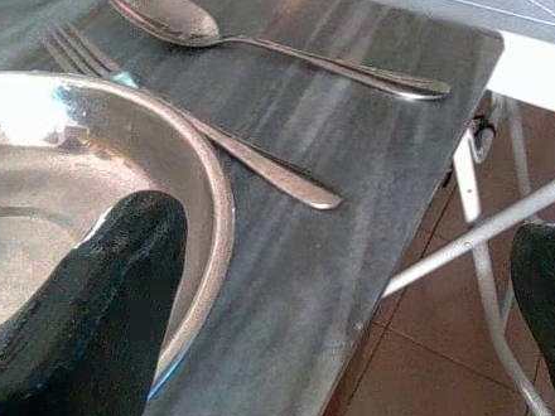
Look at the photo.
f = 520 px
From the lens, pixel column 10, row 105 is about 20.6cm away.
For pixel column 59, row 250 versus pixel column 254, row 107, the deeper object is pixel column 254, row 107.
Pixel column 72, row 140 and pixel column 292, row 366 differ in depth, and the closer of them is pixel column 292, row 366.
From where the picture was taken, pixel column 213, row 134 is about 23.2cm away.
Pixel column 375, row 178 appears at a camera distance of 21.9cm.
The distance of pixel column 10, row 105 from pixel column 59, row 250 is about 6.6cm.
